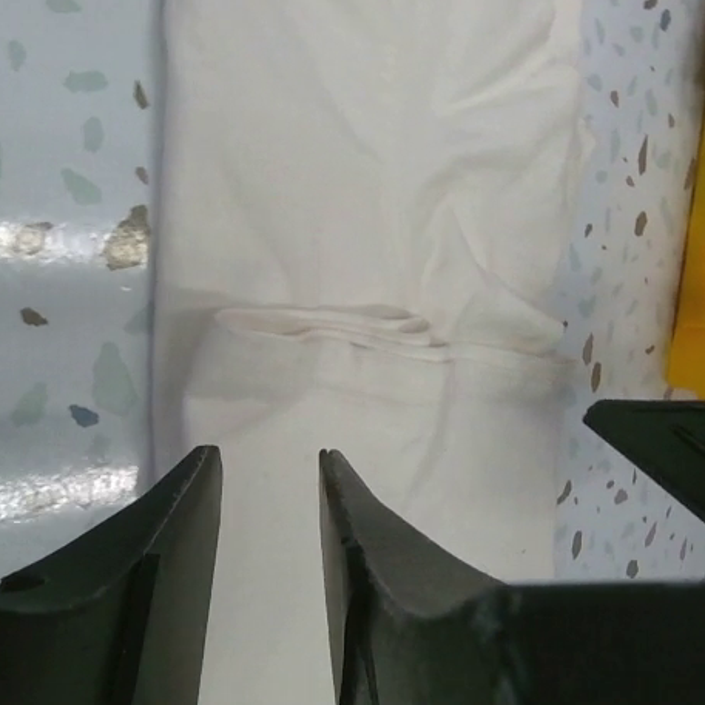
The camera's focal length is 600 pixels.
How far must the end effector move forward until its tips are level with the cloth located at 375,147?
A) 16.9 centimeters B) 32.9 centimeters
A
How far is the cloth located at 375,147 laterally from where the fingertips are?
A) left: 4.2 centimeters B) right: 4.2 centimeters
B
